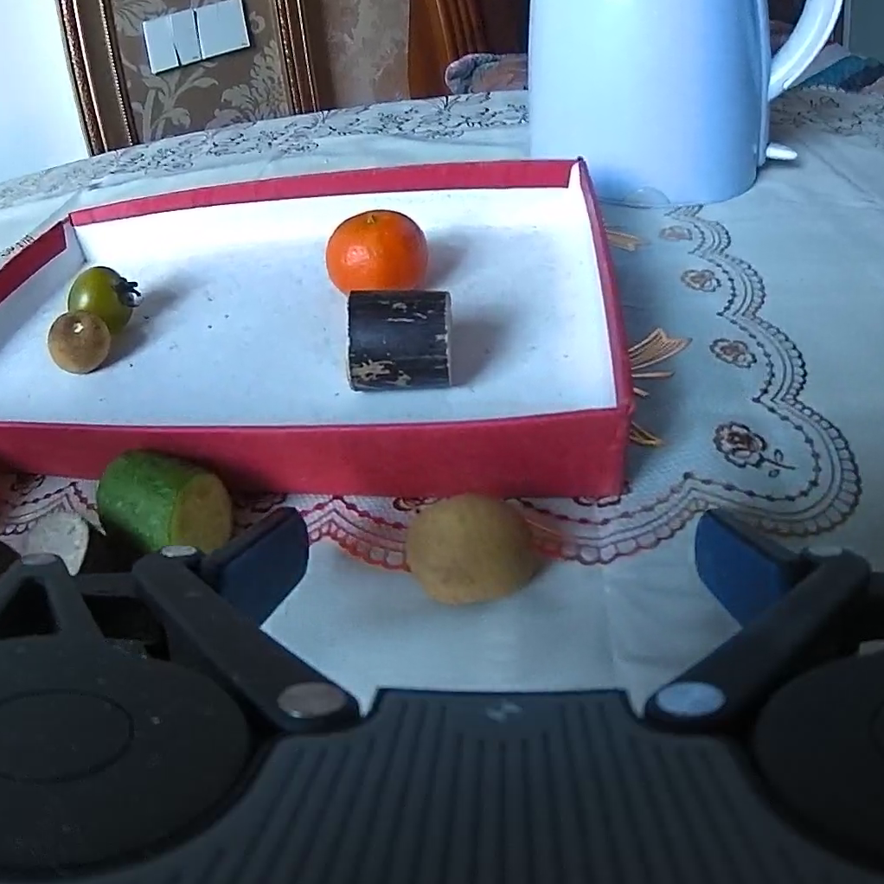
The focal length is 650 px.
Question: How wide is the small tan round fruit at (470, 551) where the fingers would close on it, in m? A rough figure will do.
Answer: 0.03 metres

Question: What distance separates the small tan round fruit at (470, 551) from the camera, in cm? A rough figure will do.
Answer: 15 centimetres

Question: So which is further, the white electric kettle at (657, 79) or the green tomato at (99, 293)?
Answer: The white electric kettle

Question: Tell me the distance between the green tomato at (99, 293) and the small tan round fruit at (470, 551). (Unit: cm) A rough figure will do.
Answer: 22 centimetres

